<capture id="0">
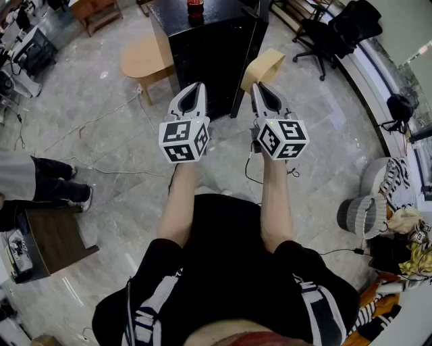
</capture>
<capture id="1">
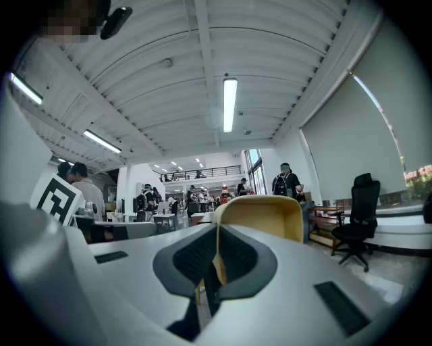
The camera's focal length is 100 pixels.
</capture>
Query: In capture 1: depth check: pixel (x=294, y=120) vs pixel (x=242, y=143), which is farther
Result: Pixel (x=242, y=143)
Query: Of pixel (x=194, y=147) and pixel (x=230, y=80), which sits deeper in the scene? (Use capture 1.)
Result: Pixel (x=194, y=147)
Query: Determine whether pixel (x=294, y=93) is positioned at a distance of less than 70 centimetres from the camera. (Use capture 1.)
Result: Nope
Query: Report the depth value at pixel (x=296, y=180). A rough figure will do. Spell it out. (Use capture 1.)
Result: One hundred forty-one centimetres
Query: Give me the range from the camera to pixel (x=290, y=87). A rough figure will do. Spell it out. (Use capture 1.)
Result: One hundred thirty-five centimetres
